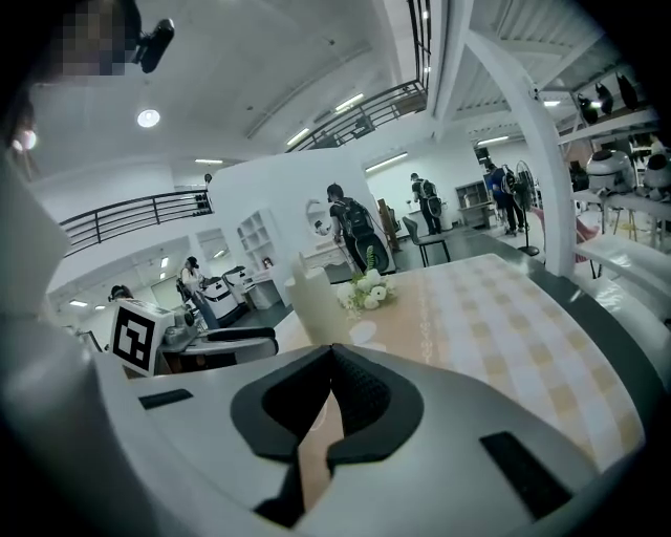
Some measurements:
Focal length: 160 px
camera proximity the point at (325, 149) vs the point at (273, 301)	point at (325, 149)
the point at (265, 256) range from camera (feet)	10.9
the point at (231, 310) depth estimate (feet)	10.4
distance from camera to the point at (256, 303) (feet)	10.7
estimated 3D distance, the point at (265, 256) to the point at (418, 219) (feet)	12.9
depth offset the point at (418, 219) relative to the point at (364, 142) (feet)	2.2
